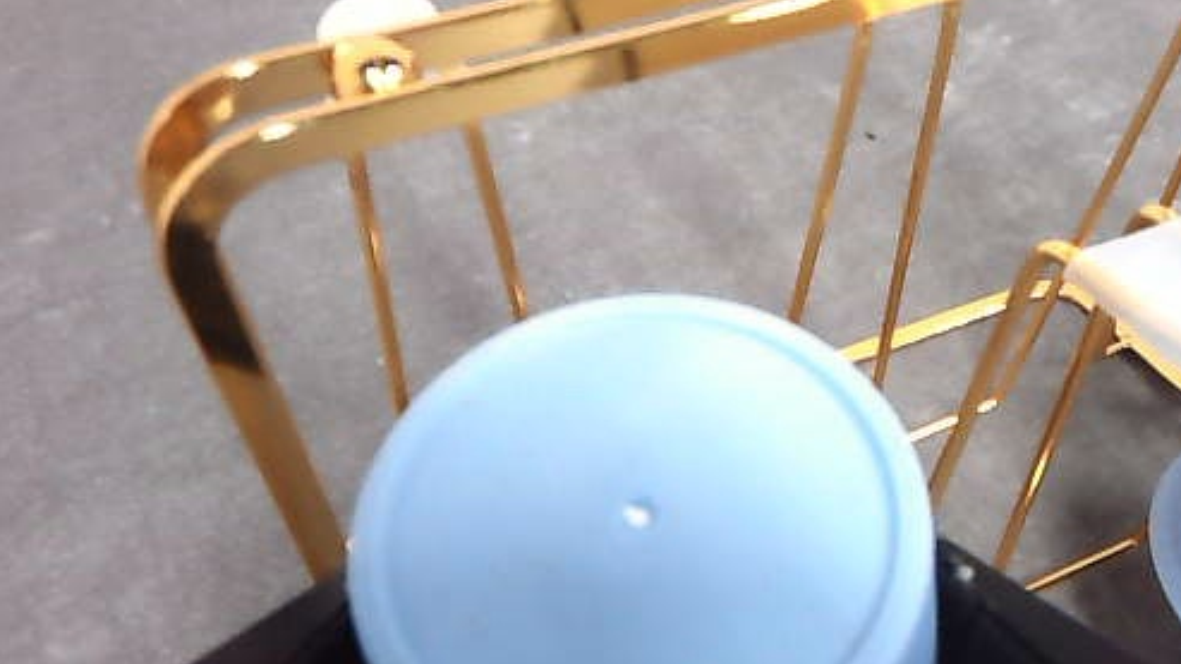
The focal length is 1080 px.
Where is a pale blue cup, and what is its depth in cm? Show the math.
Location: (645, 542)
Edge pixels: (359, 626), (934, 611)
Size in pixels = √((934 - 359)² + (626 - 611)²) = 575 px
Physical size ≈ 5.1 cm
Distance = focal length × physical size / size in pixels = 1080 × 5.1 / 575 = 9.6 cm
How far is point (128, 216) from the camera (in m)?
0.359
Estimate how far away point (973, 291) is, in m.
0.340
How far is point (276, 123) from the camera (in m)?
0.104
